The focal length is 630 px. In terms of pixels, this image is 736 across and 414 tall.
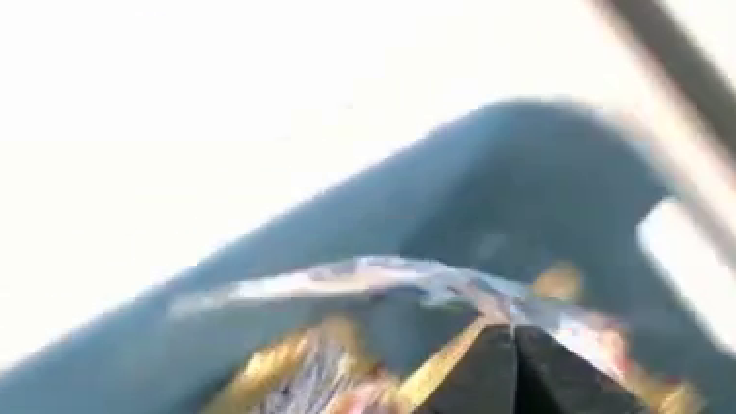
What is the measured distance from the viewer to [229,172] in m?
0.25

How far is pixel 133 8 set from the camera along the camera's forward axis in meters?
0.28

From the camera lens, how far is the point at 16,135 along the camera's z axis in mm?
257

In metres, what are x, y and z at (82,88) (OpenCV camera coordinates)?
(-0.108, -0.045, 0.264)

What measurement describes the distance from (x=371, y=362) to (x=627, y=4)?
0.620ft

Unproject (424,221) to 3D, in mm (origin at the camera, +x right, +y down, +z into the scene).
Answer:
(19, 5, 203)

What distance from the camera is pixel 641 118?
0.806ft

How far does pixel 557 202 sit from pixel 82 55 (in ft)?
0.64

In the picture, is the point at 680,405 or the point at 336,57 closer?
the point at 680,405

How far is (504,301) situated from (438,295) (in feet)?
0.07

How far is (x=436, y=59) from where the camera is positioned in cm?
26.1

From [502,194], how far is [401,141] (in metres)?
0.06

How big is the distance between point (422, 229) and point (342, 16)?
11.2cm

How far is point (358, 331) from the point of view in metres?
0.20

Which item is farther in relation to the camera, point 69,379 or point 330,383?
point 330,383

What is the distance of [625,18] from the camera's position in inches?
10.40

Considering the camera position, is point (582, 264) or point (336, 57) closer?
point (582, 264)

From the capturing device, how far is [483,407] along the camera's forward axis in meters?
0.07

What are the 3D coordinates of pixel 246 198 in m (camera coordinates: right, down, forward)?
(-0.043, -0.003, 0.242)

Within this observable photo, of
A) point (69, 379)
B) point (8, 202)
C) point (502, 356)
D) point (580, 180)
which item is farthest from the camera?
point (8, 202)

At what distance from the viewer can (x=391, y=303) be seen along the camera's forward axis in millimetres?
203

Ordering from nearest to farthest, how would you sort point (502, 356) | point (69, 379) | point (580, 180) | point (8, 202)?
point (502, 356), point (69, 379), point (580, 180), point (8, 202)
